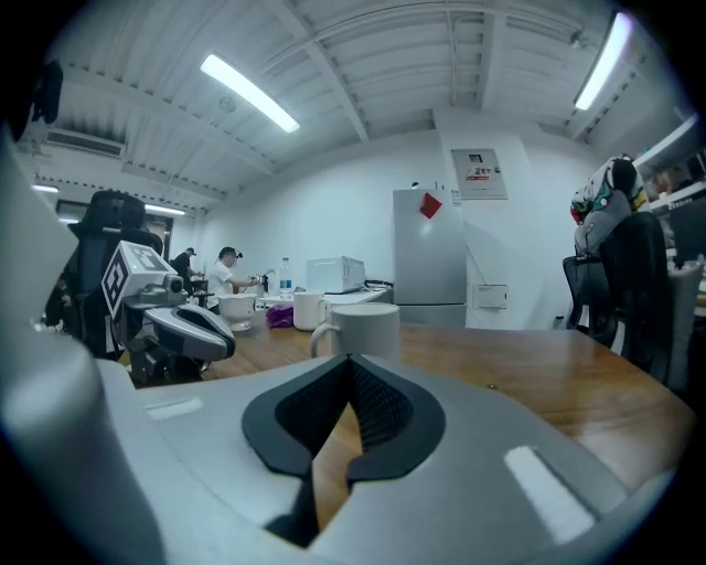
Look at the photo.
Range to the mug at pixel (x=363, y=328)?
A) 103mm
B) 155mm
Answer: B
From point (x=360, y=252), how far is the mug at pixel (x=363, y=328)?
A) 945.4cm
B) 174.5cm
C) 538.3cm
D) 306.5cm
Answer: B
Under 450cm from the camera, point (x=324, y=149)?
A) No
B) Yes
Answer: B
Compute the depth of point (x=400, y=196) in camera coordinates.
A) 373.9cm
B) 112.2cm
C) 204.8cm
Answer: B
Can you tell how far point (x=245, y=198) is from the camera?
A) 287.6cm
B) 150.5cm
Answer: A
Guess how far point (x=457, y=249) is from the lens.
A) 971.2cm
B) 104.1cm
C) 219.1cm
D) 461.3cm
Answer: B
